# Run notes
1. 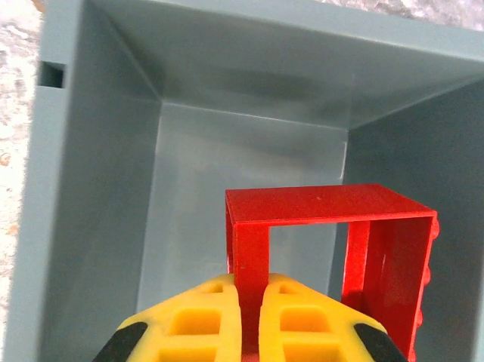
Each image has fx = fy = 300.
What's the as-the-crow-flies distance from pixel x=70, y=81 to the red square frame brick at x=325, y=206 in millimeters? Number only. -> 80
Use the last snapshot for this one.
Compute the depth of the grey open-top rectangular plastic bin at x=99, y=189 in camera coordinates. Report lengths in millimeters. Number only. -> 110
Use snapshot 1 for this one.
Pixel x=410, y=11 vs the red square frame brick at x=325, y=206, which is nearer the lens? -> red square frame brick at x=325, y=206
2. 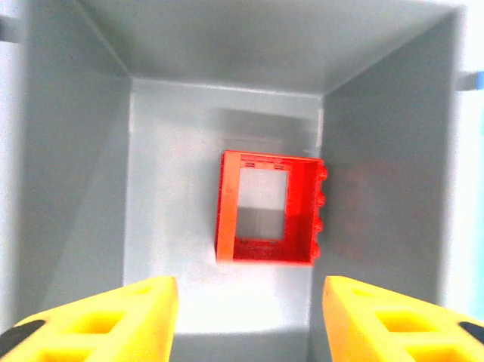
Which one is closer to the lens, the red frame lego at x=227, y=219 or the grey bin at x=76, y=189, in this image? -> grey bin
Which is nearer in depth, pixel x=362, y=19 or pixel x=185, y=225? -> pixel x=362, y=19
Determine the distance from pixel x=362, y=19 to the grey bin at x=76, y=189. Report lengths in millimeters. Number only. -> 128
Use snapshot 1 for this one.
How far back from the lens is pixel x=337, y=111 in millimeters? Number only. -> 168
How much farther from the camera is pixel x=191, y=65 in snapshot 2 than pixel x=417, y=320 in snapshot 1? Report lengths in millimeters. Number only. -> 70
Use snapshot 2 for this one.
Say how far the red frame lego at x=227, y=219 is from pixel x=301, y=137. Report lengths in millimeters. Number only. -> 79
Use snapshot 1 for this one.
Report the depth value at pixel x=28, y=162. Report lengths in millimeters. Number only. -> 81
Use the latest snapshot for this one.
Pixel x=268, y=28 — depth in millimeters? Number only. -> 119
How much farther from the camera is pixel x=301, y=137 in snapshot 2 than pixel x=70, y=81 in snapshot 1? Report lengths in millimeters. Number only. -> 124
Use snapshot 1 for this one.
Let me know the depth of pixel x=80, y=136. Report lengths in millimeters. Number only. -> 90
